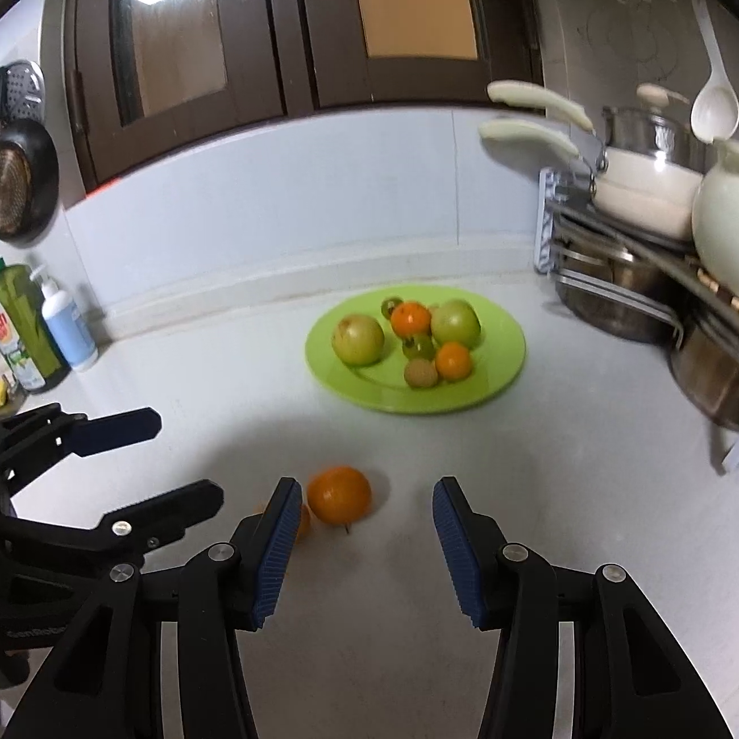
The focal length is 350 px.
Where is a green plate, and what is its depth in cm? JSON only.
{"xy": [379, 386], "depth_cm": 30.1}
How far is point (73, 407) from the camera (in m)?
0.353
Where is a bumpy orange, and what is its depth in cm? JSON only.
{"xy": [338, 493], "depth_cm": 20.0}
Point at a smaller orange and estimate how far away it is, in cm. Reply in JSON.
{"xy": [452, 360], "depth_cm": 28.7}
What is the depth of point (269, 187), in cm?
38.4
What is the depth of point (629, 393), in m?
0.270
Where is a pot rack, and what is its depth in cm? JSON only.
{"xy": [559, 188], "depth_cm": 36.5}
